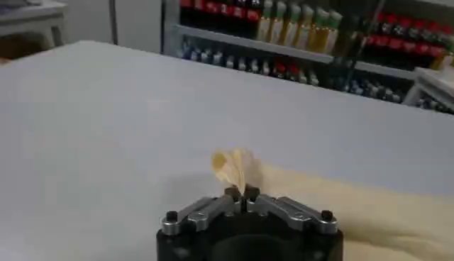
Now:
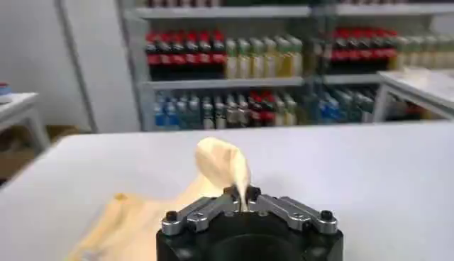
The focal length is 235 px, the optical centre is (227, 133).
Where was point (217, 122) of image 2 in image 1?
hidden
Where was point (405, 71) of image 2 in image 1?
[446, 72]
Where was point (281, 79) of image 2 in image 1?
[310, 53]
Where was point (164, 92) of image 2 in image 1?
[191, 40]
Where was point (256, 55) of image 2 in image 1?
[291, 21]
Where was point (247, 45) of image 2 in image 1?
[284, 7]
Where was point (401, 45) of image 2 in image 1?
[451, 45]
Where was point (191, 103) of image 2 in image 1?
[215, 56]
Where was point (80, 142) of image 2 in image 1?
[96, 47]
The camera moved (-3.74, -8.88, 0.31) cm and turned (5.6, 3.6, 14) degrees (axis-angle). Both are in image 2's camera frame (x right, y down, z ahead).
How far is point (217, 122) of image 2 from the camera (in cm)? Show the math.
In image 1: hidden, so can't triangulate
Depth by eye ≈ 142.2 cm
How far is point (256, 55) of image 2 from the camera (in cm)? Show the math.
In image 1: (291, 21)
Lens distortion: small
Corrected for the turn = (291, 21) rotated by (-5.6, -3.6, -14) degrees = (249, 39)
Disparity in y = 39 - 55 = -16 px
Pixels from centre = 39 - 133 = -94 px
Depth = (focal length · move down - pixels from centre · move ahead) / disparity = (235 · (-8.88) - (-94) · 0.31) / (-16) = (-2086.8 - (-29.14)) / (-16) = -2057.66 / (-16) = 128.6 cm
